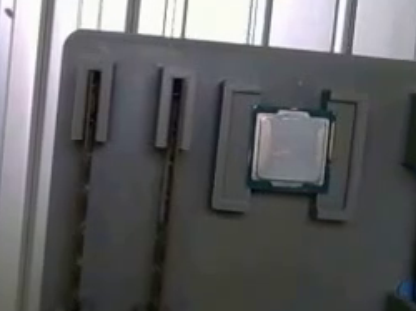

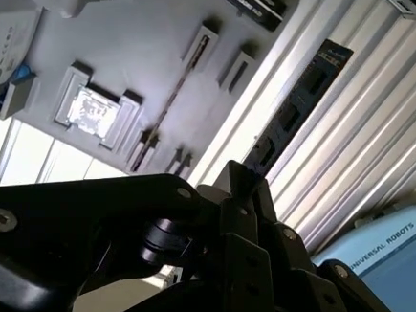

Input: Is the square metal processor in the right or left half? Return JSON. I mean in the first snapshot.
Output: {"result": "right"}
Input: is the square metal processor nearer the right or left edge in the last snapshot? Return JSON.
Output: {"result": "left"}
